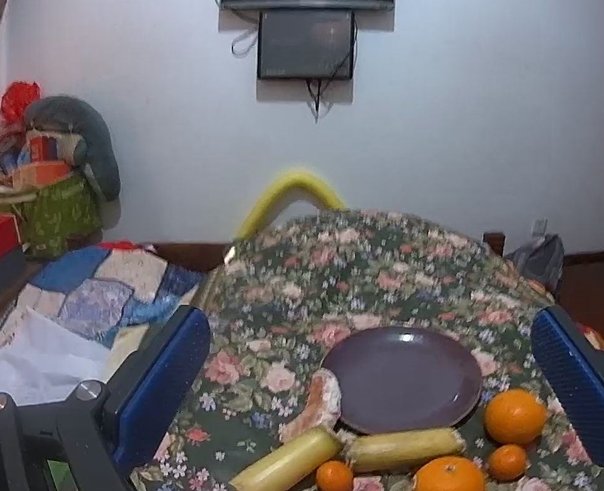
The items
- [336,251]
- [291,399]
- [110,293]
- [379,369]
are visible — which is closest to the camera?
[291,399]

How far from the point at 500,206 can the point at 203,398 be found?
68.85 inches

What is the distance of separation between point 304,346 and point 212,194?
1340 mm

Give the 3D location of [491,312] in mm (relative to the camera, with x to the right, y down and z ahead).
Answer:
(304, 116, 572)

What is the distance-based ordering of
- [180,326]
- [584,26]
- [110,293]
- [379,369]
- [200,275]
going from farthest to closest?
1. [584,26]
2. [200,275]
3. [110,293]
4. [379,369]
5. [180,326]

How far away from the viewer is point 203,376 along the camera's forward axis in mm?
444

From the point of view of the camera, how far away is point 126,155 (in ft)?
5.488

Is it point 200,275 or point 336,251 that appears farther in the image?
point 200,275

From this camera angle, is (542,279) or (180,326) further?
(542,279)

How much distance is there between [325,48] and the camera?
4.610ft

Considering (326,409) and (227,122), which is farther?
(227,122)

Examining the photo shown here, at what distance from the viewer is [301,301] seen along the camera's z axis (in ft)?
2.235

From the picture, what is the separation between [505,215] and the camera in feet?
5.737

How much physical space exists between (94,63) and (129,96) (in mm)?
271

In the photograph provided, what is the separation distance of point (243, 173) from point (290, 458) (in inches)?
59.05

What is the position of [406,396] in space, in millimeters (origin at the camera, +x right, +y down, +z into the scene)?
(114, 179, 417)

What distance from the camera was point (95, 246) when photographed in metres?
1.126

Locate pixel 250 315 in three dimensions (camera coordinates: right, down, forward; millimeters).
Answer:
(-83, 111, 599)

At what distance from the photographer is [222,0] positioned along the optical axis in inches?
52.89

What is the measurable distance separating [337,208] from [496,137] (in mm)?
823

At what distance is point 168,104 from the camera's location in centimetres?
158.5

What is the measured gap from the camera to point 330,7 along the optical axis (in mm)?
1347

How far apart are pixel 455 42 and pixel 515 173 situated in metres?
0.707
